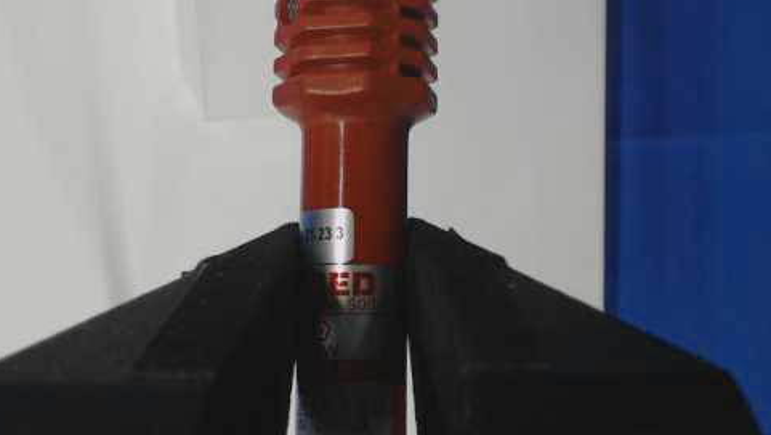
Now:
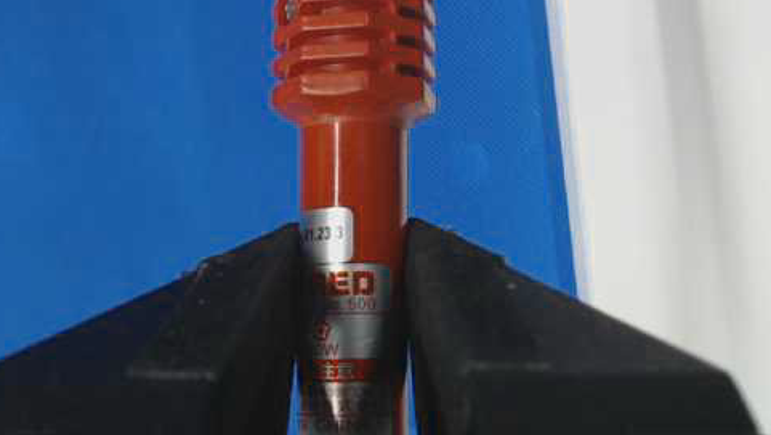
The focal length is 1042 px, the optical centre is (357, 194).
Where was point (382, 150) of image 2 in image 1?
moved
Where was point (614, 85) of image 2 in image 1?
out of view
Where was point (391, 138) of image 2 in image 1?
moved
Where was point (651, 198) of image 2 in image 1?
out of view
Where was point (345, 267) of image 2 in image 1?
moved
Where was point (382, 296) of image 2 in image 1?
moved
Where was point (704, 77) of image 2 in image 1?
out of view
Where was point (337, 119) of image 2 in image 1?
moved
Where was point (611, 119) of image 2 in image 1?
out of view
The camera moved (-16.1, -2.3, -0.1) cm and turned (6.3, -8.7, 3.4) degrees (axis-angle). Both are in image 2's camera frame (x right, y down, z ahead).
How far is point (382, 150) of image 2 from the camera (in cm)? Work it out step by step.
Match in image 1: it moved, so can't triangulate
Depth ~ 15.4 cm
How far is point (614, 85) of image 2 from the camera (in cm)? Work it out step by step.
Match in image 1: out of view, so can't triangulate
Depth ~ 31.4 cm
